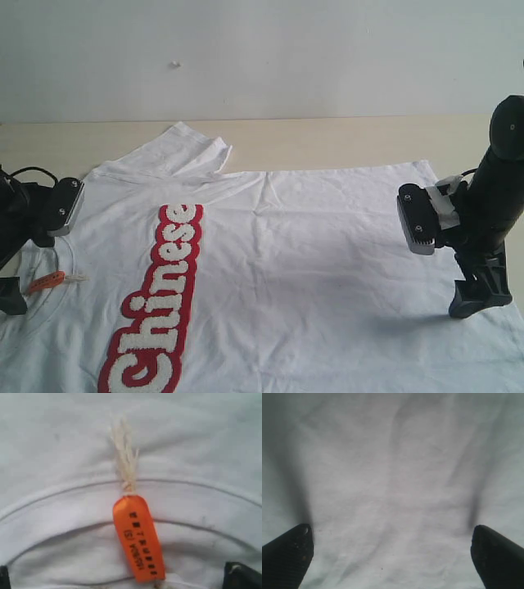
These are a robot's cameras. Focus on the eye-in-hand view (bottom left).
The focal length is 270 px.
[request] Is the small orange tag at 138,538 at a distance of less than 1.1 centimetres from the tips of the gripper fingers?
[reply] no
